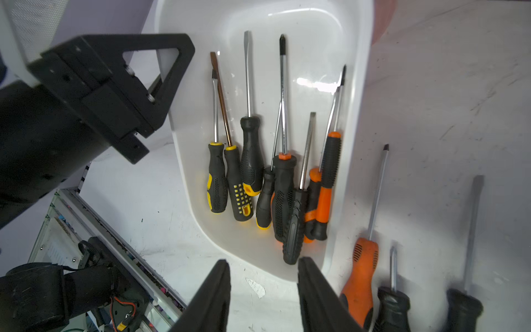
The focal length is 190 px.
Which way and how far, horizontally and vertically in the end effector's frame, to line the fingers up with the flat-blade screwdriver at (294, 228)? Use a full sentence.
The in-plane displacement from the gripper axis to the flat-blade screwdriver at (294, 228) amounts to 3.0 cm to the right and 5.0 cm down.
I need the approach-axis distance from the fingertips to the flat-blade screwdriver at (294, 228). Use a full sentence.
In the pointing direction, the distance still to close between the jaws and the flat-blade screwdriver at (294, 228) is 7.7 cm.
